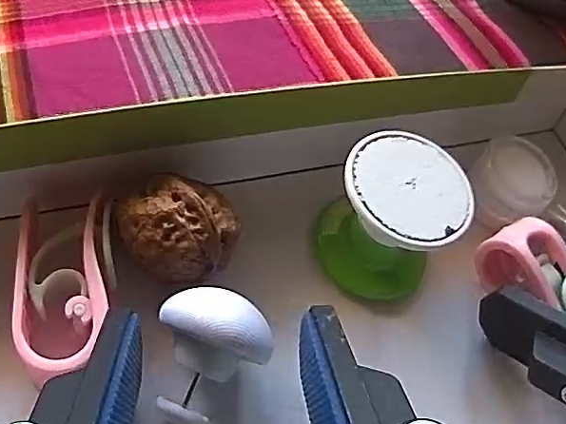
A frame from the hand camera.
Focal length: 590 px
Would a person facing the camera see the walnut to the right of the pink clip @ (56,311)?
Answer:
no
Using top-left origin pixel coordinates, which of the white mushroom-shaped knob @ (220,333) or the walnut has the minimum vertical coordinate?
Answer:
the walnut
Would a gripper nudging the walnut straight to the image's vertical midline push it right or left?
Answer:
right
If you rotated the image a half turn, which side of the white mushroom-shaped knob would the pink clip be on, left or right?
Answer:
right
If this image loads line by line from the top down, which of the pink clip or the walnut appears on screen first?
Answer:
the walnut
